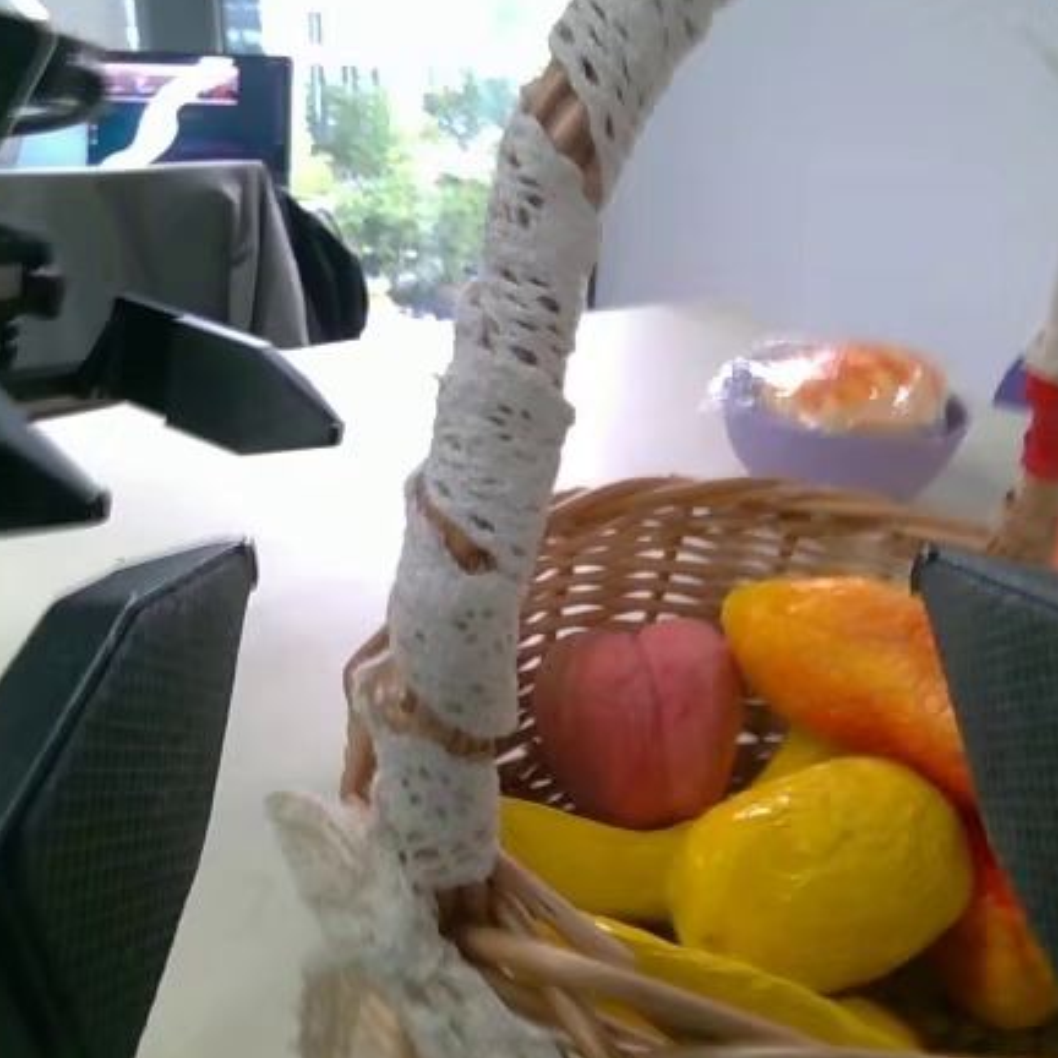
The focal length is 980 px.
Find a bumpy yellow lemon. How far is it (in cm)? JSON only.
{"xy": [819, 877], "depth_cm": 20.2}
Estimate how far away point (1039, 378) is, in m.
0.233
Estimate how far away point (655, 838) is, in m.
0.241
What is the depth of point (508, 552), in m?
0.120
